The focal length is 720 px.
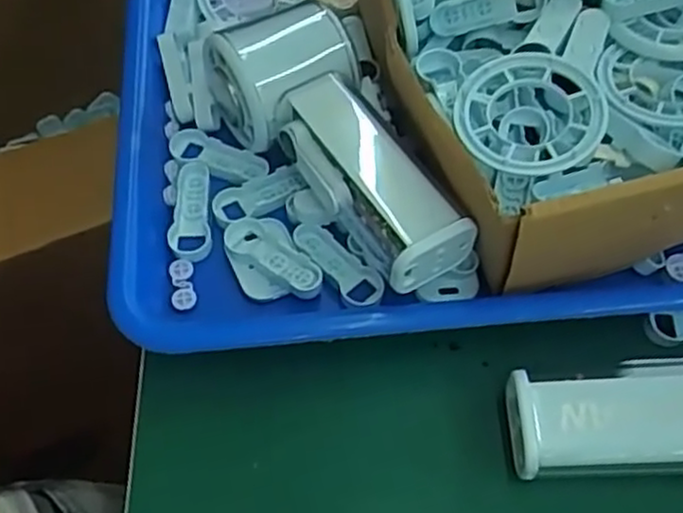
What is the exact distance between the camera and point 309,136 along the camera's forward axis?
1.035 ft

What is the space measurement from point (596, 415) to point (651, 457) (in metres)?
0.024

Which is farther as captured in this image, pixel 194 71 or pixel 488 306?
pixel 194 71

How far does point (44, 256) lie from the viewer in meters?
0.513

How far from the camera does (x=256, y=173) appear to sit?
34.4cm

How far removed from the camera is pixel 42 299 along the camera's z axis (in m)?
0.483

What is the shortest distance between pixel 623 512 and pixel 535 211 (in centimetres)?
12.4

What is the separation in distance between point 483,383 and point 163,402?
0.133 metres

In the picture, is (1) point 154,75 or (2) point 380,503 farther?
(1) point 154,75

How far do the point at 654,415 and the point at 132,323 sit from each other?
201 mm

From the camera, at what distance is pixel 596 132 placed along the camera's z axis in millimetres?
271

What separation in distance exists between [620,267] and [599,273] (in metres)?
0.013

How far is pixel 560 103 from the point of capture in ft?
0.950

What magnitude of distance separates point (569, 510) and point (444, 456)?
51 mm

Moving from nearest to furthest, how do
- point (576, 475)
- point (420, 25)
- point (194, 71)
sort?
point (576, 475) → point (420, 25) → point (194, 71)

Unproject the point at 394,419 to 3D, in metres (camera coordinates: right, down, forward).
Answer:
(0.022, 0.067, 0.296)

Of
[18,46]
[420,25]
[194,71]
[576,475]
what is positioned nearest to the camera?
[576,475]

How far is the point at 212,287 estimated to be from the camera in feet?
1.055

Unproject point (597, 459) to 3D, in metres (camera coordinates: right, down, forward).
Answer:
(0.095, 0.076, 0.269)

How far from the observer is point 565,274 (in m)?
0.300

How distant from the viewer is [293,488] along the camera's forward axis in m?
0.282

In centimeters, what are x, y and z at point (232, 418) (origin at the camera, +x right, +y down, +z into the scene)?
(-4.4, 6.5, 29.1)

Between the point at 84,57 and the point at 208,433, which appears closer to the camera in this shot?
the point at 208,433
